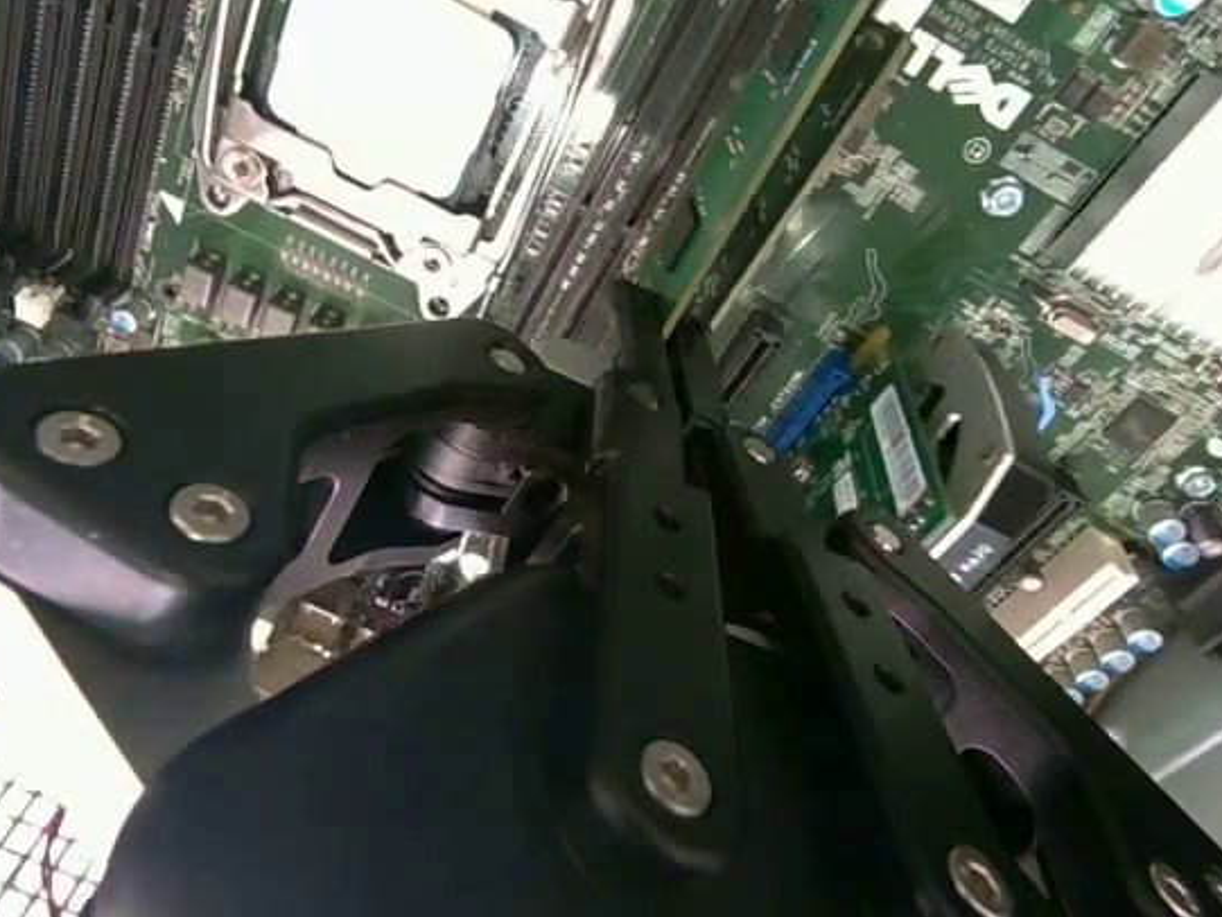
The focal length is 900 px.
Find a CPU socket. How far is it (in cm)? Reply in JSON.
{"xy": [421, 19], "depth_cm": 17.1}
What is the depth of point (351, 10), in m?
0.172
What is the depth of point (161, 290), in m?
0.221
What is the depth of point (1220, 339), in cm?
17.9
